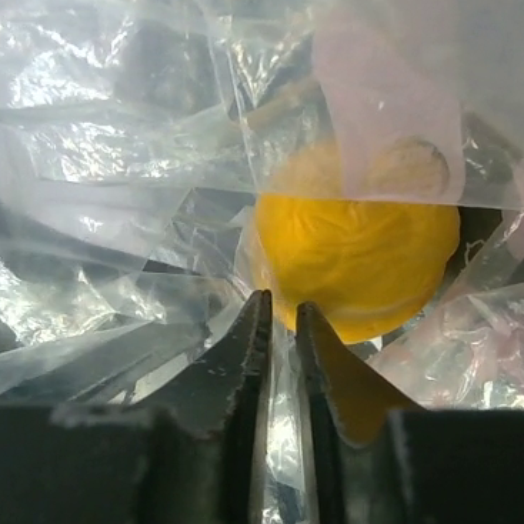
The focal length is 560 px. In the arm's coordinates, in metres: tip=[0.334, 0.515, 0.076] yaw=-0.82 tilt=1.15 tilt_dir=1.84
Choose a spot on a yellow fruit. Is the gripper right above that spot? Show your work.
Yellow fruit: at (364, 259)
Spot straight below the gripper: (283, 305)
Offset right in the picture ≈ 0.013 m
Offset up in the picture ≈ 0.017 m
Picture right, in the arm's axes = (cos(yaw), sin(yaw)) = (cos(-0.82), sin(-0.82)) = (0.682, -0.731)
Picture up, in the arm's axes = (-sin(yaw), cos(yaw)) = (0.731, 0.682)
Move = offset right * picture right + offset up * picture up = 0.013 * (0.682, -0.731) + 0.017 * (0.731, 0.682) = (0.021, 0.002) m
Goal = tip + move = (0.334, 0.515) + (0.021, 0.002) = (0.355, 0.517) m
Length of the move = sqrt(0.021^2 + 0.002^2) = 0.021 m
Lined up (within 0.02 m)? 0.021 >= 0.02, so no
